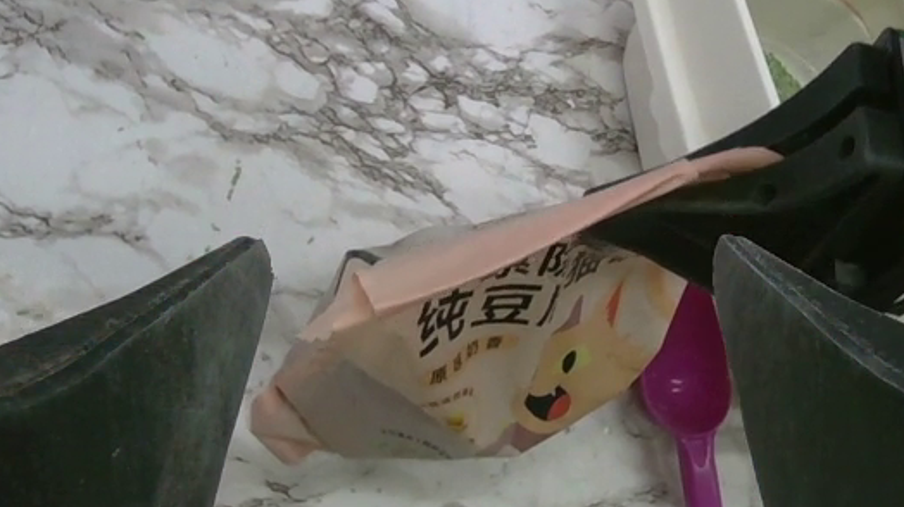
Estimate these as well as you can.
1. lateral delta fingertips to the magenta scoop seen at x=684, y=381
118mm right.
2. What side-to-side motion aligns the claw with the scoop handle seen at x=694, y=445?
117mm right.
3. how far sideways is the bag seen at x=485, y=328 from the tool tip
10mm left.
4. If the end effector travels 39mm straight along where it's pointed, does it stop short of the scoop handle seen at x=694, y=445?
Yes.
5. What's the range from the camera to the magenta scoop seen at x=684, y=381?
521mm.
